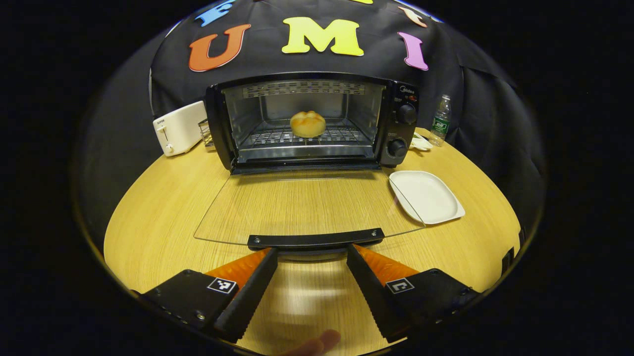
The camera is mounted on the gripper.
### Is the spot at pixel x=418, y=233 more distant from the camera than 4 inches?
Yes.

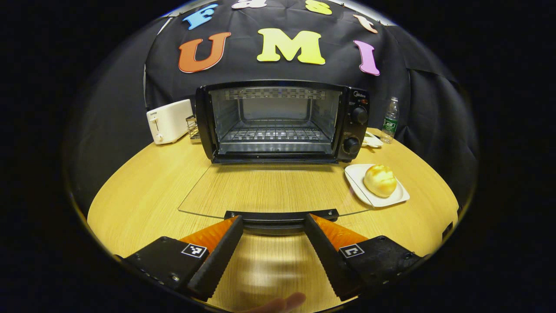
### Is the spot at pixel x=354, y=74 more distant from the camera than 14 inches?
Yes.

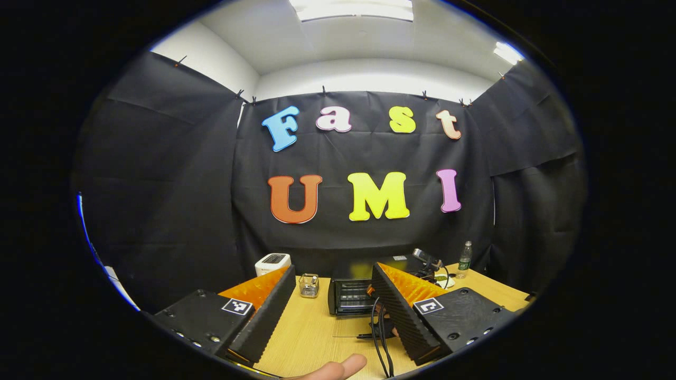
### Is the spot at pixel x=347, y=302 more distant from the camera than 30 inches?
No.

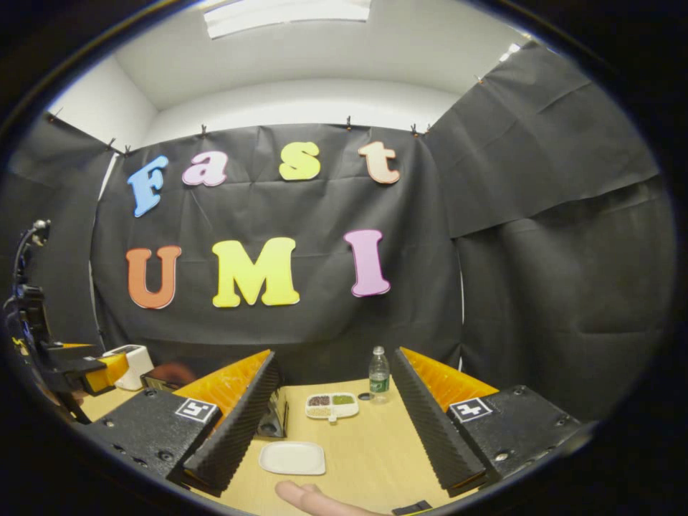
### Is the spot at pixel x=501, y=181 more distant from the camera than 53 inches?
No.

